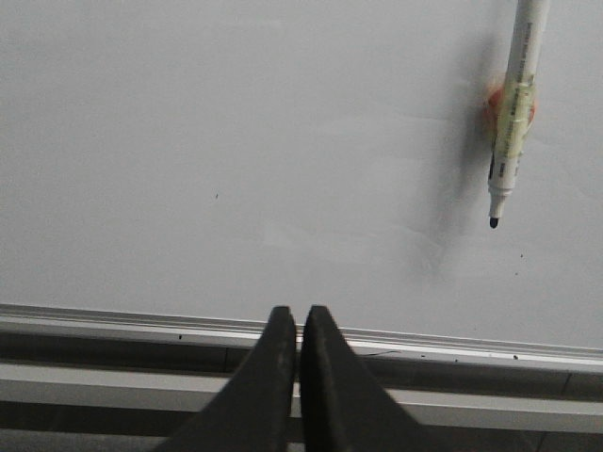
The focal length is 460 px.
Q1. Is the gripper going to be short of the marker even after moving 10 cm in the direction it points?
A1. Yes.

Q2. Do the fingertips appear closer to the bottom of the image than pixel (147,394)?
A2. No.

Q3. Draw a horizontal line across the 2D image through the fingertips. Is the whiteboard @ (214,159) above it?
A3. Yes.

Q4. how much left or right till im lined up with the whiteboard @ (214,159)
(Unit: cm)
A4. Estimate: 4.8 cm to the left.

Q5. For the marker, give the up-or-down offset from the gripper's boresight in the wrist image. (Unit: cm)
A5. Go 4.1 cm up.

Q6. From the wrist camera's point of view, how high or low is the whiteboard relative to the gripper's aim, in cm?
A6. Moving 0.4 cm up aligns it.

